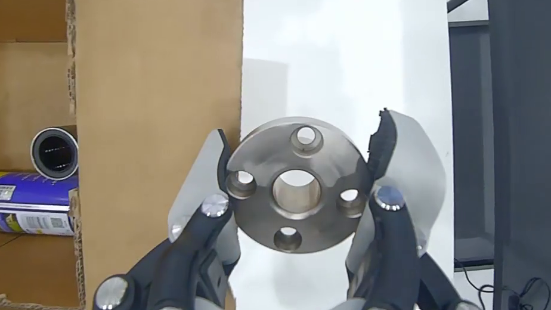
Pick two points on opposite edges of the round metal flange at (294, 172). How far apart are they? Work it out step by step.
True size ≈ 5.8 cm
Endpoints: (276, 119), (321, 251)
Size in pixels = √((321 - 276)² + (251 - 119)²) = 139 px
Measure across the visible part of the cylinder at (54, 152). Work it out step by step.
True size ≈ 5.0 cm
Endpoints: (54, 127), (54, 179)
Size in pixels = 179 - 127 = 52 px
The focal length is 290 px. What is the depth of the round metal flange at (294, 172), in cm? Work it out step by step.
Distance from the camera = focal length × true size / size in pixels = 290 × 5.8 / 139 = 12.1 cm
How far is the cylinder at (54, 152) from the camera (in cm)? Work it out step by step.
Distance from the camera = focal length × true size / size in pixels = 290 × 5.0 / 52 = 27.9 cm
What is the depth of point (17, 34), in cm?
29.4
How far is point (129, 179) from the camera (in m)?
0.18
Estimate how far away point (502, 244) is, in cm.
54.7
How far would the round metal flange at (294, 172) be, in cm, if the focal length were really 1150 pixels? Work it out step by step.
Distance from the camera = focal length × true size / size in pixels = 1150 × 5.8 / 139 = 48.0 cm
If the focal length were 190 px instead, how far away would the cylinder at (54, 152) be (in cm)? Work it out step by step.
Distance from the camera = focal length × true size / size in pixels = 190 × 5.0 / 52 = 18.3 cm
